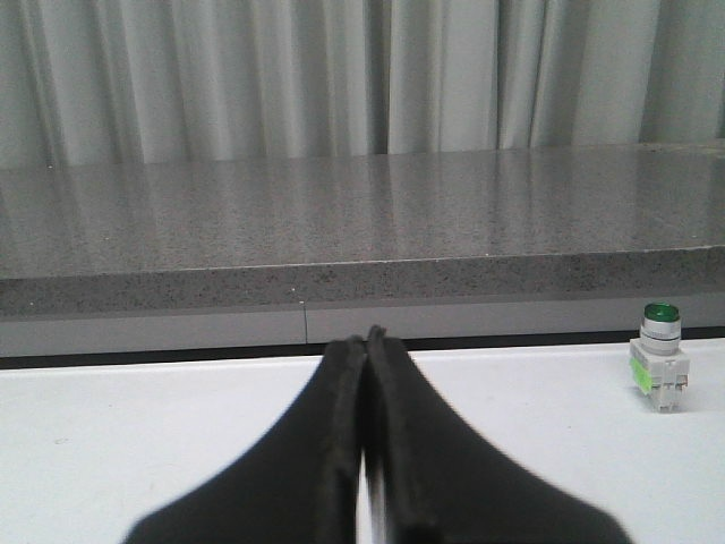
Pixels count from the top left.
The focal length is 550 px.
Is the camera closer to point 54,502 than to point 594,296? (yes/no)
Yes.

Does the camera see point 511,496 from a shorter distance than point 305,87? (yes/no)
Yes.

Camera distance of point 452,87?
It's 1.095m away.

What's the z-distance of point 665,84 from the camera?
It's 1.155m away.

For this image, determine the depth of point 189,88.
1.111m.

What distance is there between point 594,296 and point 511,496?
My estimate is 0.507m.

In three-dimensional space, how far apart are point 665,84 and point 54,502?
Looks like 1.246m.

